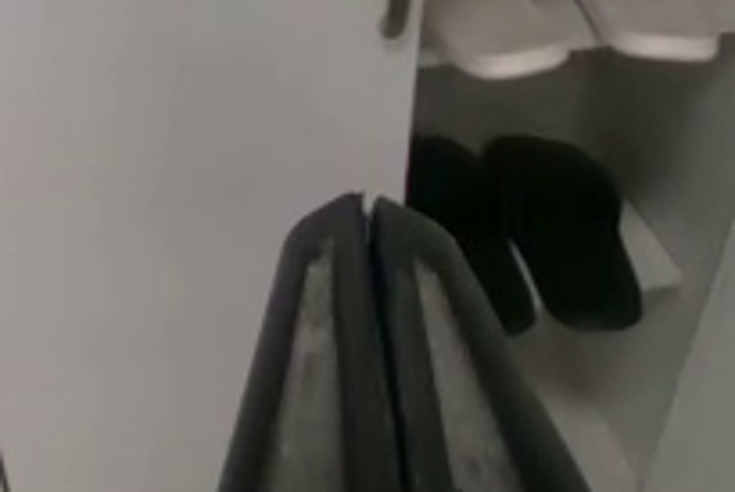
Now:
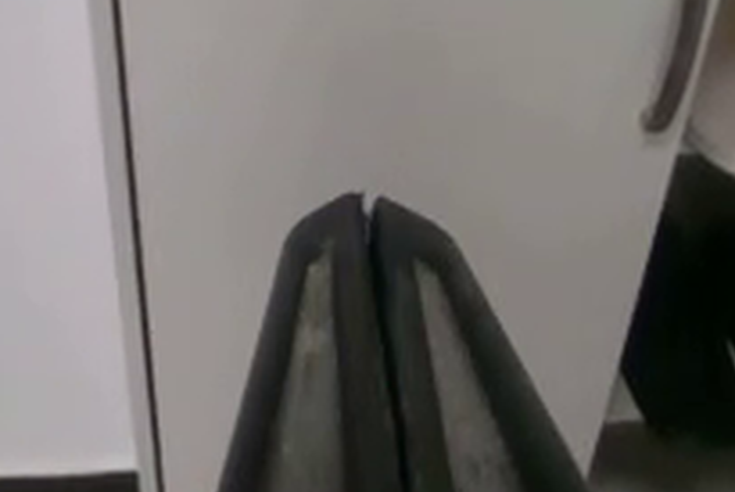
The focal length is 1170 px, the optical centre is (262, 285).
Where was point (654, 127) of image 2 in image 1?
[390, 33]
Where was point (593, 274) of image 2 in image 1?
[362, 177]
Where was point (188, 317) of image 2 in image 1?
out of view
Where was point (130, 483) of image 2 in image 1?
out of view
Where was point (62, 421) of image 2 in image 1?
out of view
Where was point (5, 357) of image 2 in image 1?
out of view
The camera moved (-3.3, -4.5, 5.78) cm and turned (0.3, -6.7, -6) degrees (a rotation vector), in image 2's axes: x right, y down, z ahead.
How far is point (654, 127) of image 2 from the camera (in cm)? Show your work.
Match in image 1: (390, 33)
Lens distortion: small
Without the rotation = (390, 33) rotated by (-0.3, 6.7, 6) degrees = (557, 56)
Shift in x = 557 − 654 = -97 px
Pixels from centre = 557 − 262 = 295 px
Depth = (focal length × move right − pixels from centre × move ahead) / shift = (1170 × (-3.3) − 295 × 5.78) / (-97) = (-3861 − 1705.1) / (-97) = -5566.1 / (-97) = 57.4 cm
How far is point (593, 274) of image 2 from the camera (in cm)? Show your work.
Match in image 1: (362, 177)
Lens distortion: small
Without the rotation = (362, 177) rotated by (-0.3, 6.7, 6) degrees = (512, 200)
Shift in x = 512 − 593 = -81 px
Pixels from centre = 512 − 262 = 250 px
Depth = (focal length × move right − pixels from centre × move ahead) / shift = (1170 × (-3.3) − 250 × 5.78) / (-81) = (-3861 − 1445) / (-81) = -5306 / (-81) = 65.5 cm
